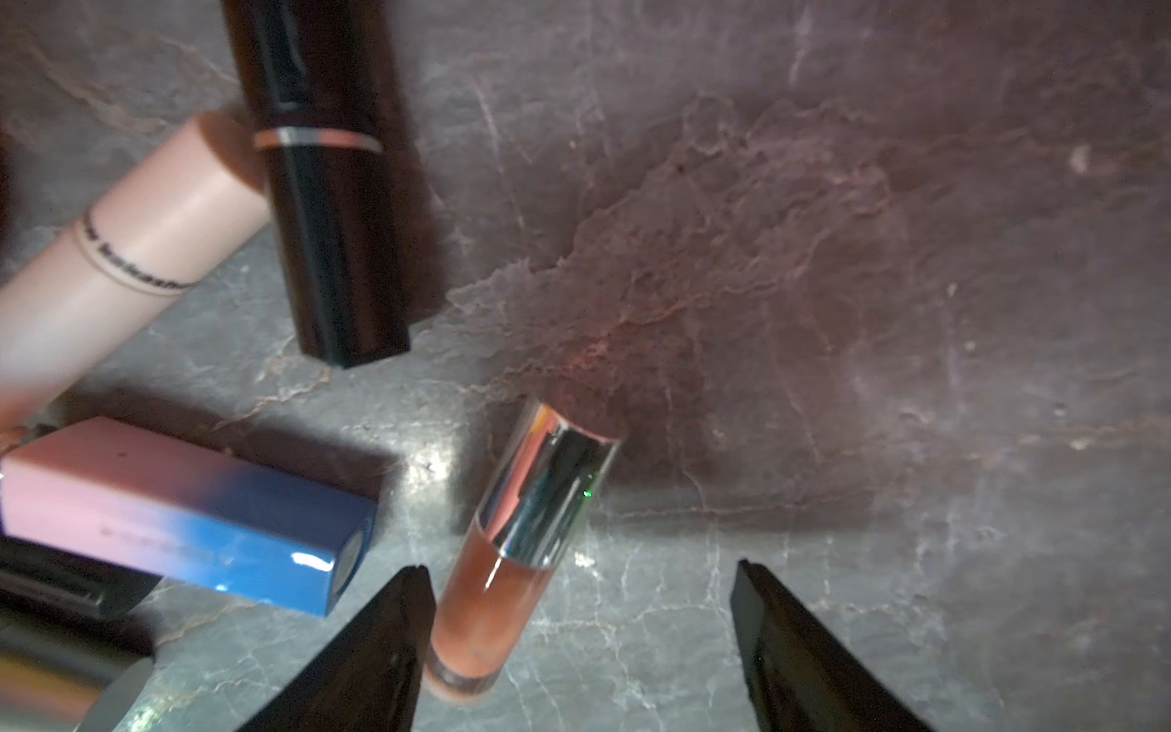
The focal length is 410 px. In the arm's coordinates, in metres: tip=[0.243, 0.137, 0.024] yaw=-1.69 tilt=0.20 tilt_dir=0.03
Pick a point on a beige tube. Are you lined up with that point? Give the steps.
Beige tube: at (185, 209)
Where the gripper would land: (581, 541)
Error right in the image ≈ -0.073 m
Error up in the image ≈ 0.078 m
Image right, in the arm's axes = (cos(yaw), sin(yaw)) = (cos(-1.69), sin(-1.69)) = (-0.119, -0.993)
Image up, in the arm's axes = (-sin(yaw), cos(yaw)) = (0.993, -0.119)
Move = error right × image right + error up × image up = -0.073 × (-0.119, -0.993) + 0.078 × (0.993, -0.119) = (0.086, 0.063) m
New position = tip + move = (0.243, 0.137) + (0.086, 0.063) = (0.329, 0.200) m
Length of the move = √(0.086² + 0.063²) = 0.107 m
Lined up (within 0.02 m)? 0.107 ≥ 0.02, so no
